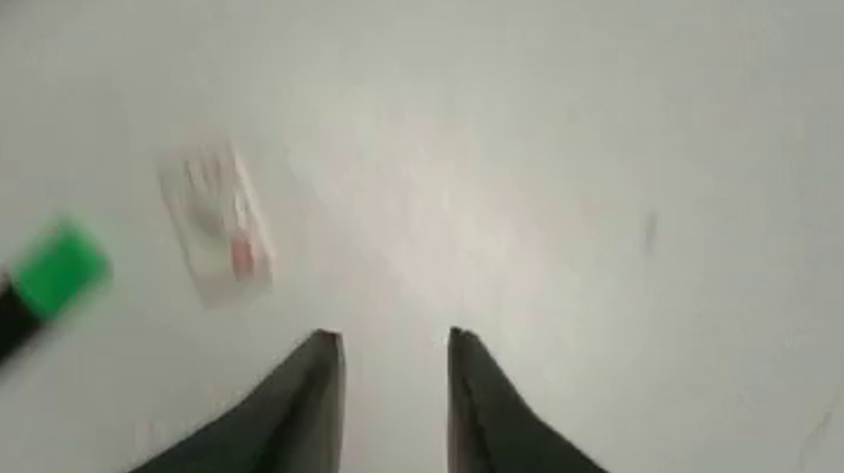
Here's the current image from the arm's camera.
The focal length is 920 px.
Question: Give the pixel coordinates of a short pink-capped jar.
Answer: not in view

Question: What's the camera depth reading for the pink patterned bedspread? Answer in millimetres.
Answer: no pink patterned bedspread in this image

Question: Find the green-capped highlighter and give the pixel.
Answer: (1, 325)

